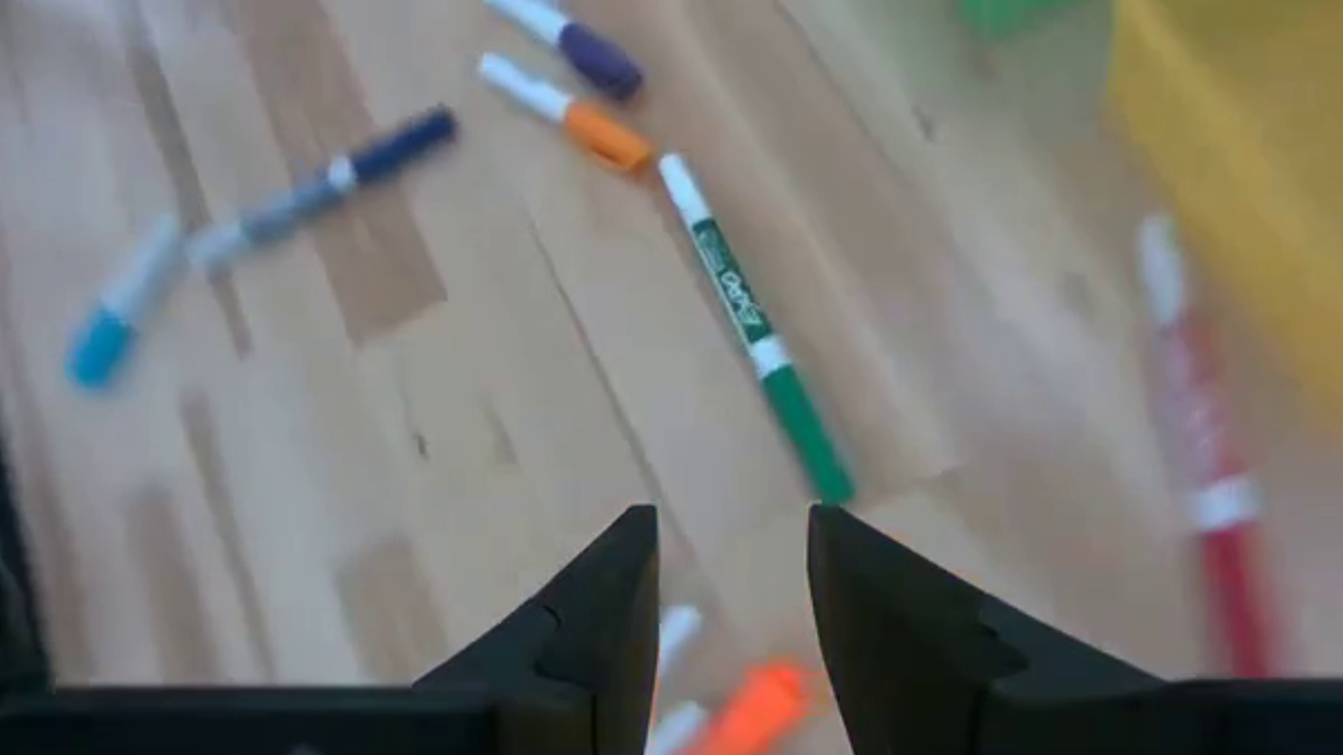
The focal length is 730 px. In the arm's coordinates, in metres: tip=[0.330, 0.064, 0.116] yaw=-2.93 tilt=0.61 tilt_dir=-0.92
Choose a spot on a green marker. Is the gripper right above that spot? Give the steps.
Green marker: pixel (787, 397)
Going straight down, the gripper lands at: (810, 533)
Offset right in the picture ≈ -0.005 m
Offset up in the picture ≈ 0.043 m
Picture right, in the arm's axes = (cos(yaw), sin(yaw)) = (cos(-2.93), sin(-2.93)) = (-0.978, -0.210)
Picture up, in the arm's axes = (-sin(yaw), cos(yaw)) = (0.210, -0.978)
Move = offset right × picture right + offset up × picture up = -0.005 × (-0.978, -0.210) + 0.043 × (0.210, -0.978) = (0.014, -0.041) m
New position = tip + move = (0.330, 0.064) + (0.014, -0.041) = (0.344, 0.023) m
Length of the move = √(0.014² + (-0.041)²) = 0.043 m
Lined up (within 0.02 m)? 0.043 ≥ 0.02, so no
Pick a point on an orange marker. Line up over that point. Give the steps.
Orange marker: pixel (767, 709)
Going straight down, the gripper lands at: (810, 533)
Offset right in the picture ≈ -0.014 m
Offset up in the picture ≈ -0.053 m
Picture right, in the arm's axes = (cos(yaw), sin(yaw)) = (cos(-2.93), sin(-2.93)) = (-0.978, -0.210)
Picture up, in the arm's axes = (-sin(yaw), cos(yaw)) = (0.210, -0.978)
Move = offset right × picture right + offset up × picture up = -0.014 × (-0.978, -0.210) + (-0.053) × (0.210, -0.978) = (0.003, 0.055) m
New position = tip + move = (0.330, 0.064) + (0.003, 0.055) = (0.333, 0.119) m
Length of the move = √(0.003² + 0.055²) = 0.055 m
Lined up already (within 0.02 m)? 0.055 ≥ 0.02, so no
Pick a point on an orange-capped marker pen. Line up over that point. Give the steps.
Orange-capped marker pen: pixel (609, 141)
Going straight down, the gripper lands at: (810, 533)
Offset right in the picture ≈ -0.068 m
Offset up in the picture ≈ 0.141 m
Picture right, in the arm's axes = (cos(yaw), sin(yaw)) = (cos(-2.93), sin(-2.93)) = (-0.978, -0.210)
Picture up, in the arm's axes = (-sin(yaw), cos(yaw)) = (0.210, -0.978)
Move = offset right × picture right + offset up × picture up = -0.068 × (-0.978, -0.210) + 0.141 × (0.210, -0.978) = (0.096, -0.124) m
New position = tip + move = (0.330, 0.064) + (0.096, -0.124) = (0.426, -0.060) m
Length of the move = √(0.096² + (-0.124)²) = 0.157 m
Lined up already (within 0.02 m)? 0.157 ≥ 0.02, so no
